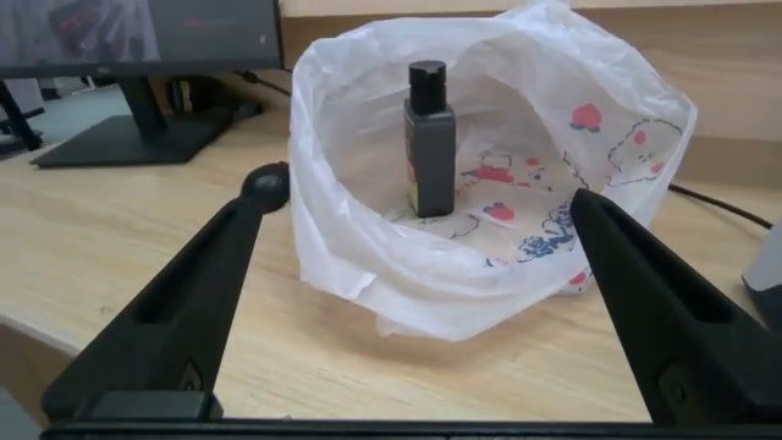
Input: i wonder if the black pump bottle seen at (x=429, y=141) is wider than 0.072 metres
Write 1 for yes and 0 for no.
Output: 0
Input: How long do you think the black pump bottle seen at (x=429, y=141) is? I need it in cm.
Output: 13.8 centimetres
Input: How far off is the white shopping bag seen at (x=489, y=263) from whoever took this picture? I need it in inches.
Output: 12.0 inches
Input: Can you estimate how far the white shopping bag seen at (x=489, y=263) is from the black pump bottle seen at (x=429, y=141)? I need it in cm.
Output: 11.7 centimetres
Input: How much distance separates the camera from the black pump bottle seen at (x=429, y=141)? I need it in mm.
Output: 346 millimetres
